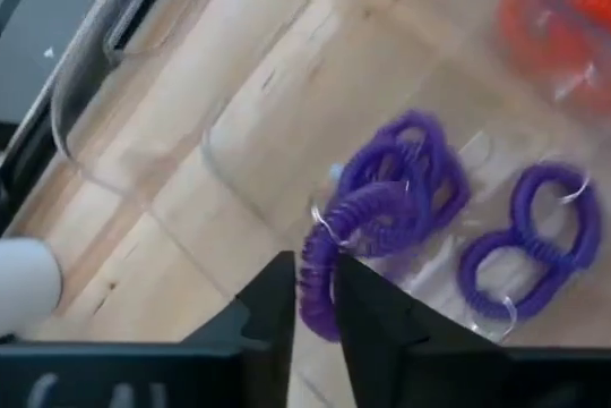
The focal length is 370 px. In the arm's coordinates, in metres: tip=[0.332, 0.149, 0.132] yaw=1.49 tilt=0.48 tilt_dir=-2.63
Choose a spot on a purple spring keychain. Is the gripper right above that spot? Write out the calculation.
Purple spring keychain: pixel (564, 262)
Spot straight below the gripper: (361, 245)
Gap right in the image ≈ 0.105 m
Gap up in the image ≈ -0.006 m
Image right, in the arm's axes = (cos(yaw), sin(yaw)) = (cos(1.49), sin(1.49)) = (0.081, 0.997)
Image up, in the arm's axes = (-sin(yaw), cos(yaw)) = (-0.997, 0.081)
Move = gap right * image right + gap up * image up = 0.105 * (0.081, 0.997) + (-0.006) * (-0.997, 0.081) = (0.014, 0.104) m
Target = tip + move = (0.332, 0.149) + (0.014, 0.104) = (0.346, 0.253) m
Distance to move = sqrt(0.014^2 + 0.104^2) = 0.105 m
Lined up (within 0.02 m)? 0.105 >= 0.02, so no
